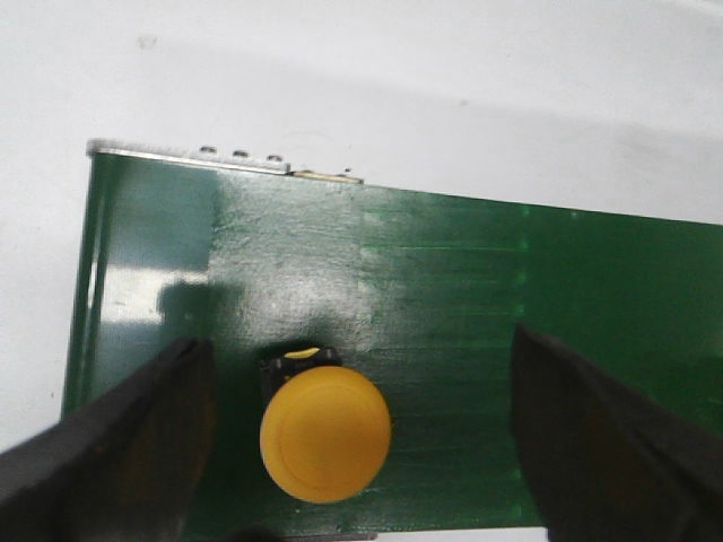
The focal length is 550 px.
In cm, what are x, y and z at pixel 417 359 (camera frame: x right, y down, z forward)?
(2.4, 5.0, 24.2)

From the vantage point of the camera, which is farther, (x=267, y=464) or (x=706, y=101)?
(x=706, y=101)

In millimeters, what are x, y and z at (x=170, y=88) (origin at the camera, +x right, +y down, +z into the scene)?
(-100, -82, 291)

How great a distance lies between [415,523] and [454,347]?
0.248 ft

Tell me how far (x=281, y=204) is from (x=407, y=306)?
70mm

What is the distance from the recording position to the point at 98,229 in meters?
0.215

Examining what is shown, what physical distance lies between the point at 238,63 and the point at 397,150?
0.099 m

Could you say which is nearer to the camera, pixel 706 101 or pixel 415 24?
pixel 415 24

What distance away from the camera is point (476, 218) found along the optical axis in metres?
0.252

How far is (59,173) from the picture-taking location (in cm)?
27.5

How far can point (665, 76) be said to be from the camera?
367mm

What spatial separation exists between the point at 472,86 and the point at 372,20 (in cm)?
7.1

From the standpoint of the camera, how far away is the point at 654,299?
271 millimetres

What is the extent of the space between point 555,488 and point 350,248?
0.151 meters

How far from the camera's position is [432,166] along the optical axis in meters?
0.324

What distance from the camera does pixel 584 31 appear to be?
35.4 centimetres

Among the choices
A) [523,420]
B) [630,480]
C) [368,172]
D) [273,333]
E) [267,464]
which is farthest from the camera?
[368,172]

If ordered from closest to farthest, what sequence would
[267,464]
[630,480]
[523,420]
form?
[630,480], [523,420], [267,464]

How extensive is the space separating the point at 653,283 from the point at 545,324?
0.062 m

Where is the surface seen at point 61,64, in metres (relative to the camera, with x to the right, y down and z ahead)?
(-0.150, -0.090, 0.279)

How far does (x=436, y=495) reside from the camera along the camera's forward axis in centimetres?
24.0

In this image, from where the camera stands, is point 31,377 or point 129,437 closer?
point 129,437

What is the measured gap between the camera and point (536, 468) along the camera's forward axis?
0.348 ft
